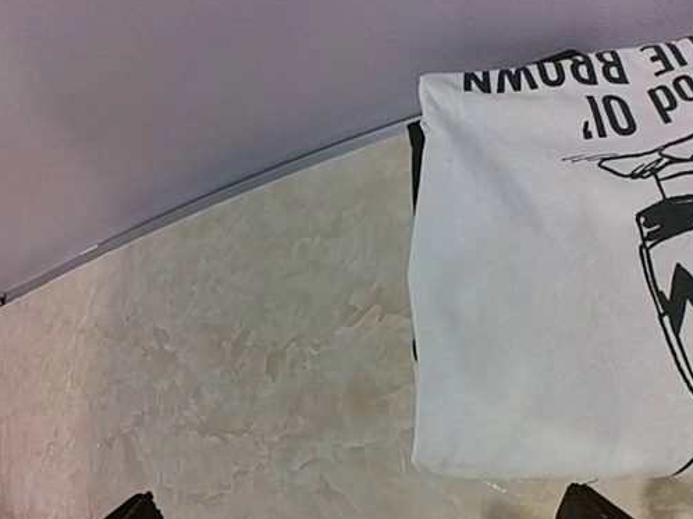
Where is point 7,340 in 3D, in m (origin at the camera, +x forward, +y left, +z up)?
(0.615, 0.539, -0.121)

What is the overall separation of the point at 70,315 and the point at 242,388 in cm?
32.1

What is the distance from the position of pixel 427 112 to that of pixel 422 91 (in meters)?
0.015

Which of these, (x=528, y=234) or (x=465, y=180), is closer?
(x=528, y=234)

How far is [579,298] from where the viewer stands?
0.169 metres

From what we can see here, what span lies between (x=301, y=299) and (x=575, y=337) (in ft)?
0.582

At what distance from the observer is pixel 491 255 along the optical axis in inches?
7.55

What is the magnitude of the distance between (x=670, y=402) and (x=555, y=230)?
3.27 inches

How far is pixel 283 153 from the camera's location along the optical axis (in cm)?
36.7

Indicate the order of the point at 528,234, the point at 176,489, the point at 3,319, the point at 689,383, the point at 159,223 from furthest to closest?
the point at 3,319, the point at 159,223, the point at 176,489, the point at 528,234, the point at 689,383

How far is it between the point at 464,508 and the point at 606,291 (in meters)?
0.120

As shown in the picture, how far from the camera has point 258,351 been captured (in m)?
0.306

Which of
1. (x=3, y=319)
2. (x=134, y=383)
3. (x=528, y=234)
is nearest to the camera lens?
(x=528, y=234)

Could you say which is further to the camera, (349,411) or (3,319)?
(3,319)

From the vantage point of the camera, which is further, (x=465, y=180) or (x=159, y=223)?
(x=159, y=223)

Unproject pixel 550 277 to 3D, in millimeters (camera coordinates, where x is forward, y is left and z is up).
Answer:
(177, -81, -7)

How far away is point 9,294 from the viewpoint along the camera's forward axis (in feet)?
2.265

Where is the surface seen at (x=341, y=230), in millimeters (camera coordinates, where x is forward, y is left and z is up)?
(303, 3, 19)

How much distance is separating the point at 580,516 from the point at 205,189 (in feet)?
1.301

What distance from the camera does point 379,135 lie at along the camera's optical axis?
31.9 centimetres

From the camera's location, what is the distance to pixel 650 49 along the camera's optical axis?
0.209 m

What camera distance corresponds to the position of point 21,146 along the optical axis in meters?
0.347

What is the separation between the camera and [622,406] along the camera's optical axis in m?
0.153
